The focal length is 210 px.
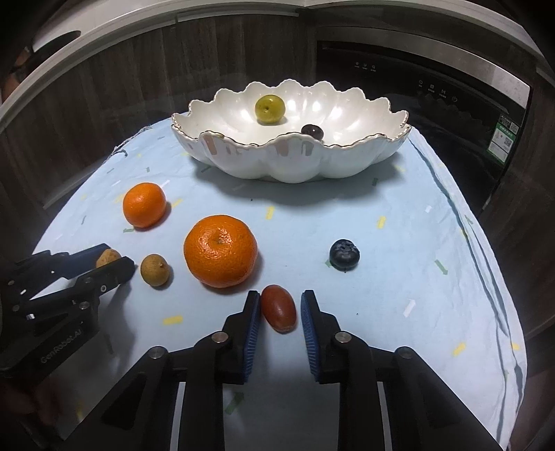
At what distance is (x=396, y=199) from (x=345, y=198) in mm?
55

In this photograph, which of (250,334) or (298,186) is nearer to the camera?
(250,334)

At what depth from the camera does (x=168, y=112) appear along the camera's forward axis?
1.507ft

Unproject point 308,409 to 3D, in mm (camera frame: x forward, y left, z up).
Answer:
(85, -15, -89)

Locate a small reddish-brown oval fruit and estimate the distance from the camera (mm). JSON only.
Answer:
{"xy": [278, 308], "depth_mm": 112}

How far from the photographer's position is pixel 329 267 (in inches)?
5.69

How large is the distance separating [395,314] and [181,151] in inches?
12.72

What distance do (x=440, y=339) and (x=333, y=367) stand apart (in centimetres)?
9.6

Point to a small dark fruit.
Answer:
(312, 132)

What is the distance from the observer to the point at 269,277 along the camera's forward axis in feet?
0.464

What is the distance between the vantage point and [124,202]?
16.0cm

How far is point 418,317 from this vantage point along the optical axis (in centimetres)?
11.3

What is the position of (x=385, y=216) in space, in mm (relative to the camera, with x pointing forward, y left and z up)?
(173, -94, 20)

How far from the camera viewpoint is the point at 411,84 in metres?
0.302

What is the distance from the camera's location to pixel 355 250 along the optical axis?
0.454 feet

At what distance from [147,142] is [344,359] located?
1.399 ft

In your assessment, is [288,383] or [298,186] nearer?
[288,383]

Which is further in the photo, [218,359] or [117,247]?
[117,247]

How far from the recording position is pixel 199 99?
18.82 inches
